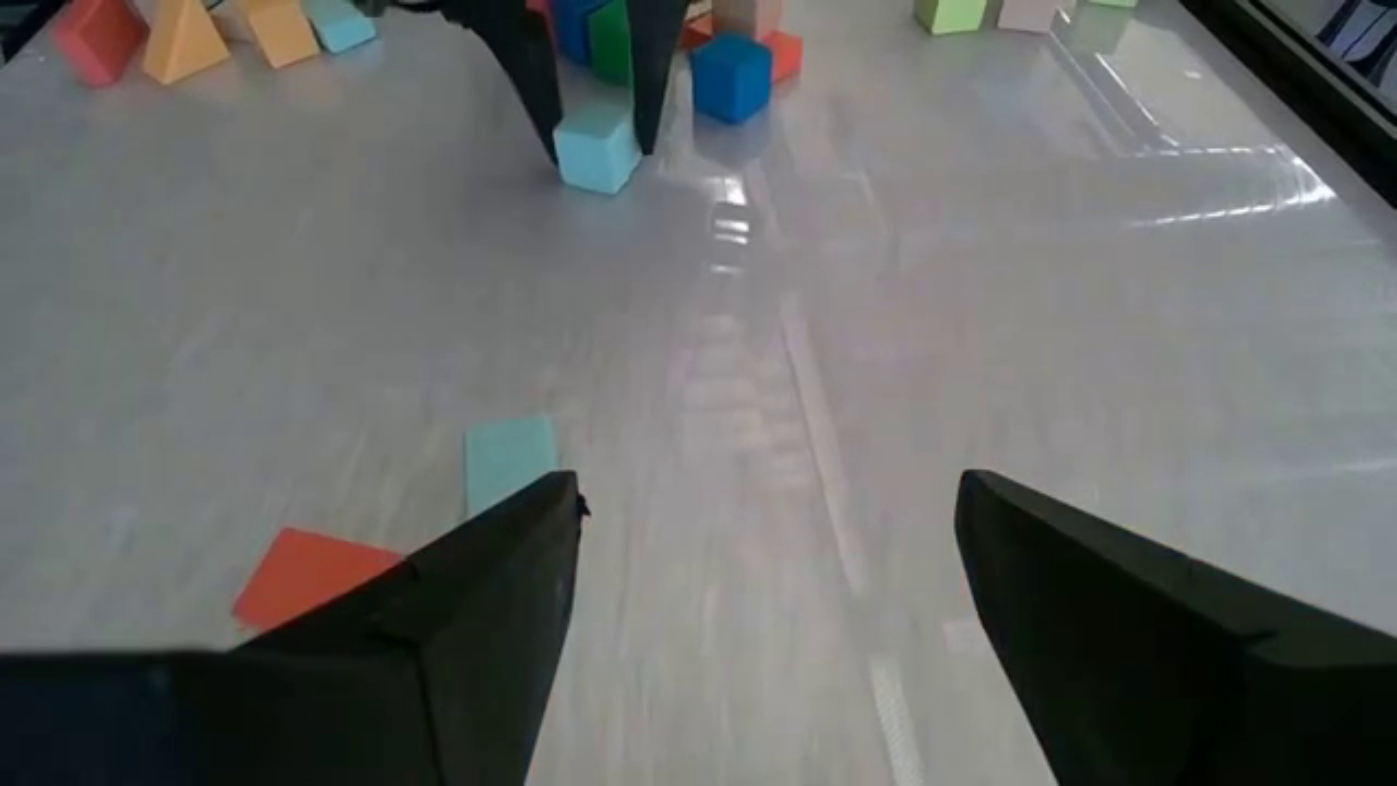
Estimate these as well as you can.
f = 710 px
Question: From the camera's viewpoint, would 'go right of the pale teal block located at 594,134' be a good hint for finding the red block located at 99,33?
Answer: No

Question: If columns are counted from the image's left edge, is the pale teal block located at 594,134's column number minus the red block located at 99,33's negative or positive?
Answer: Positive

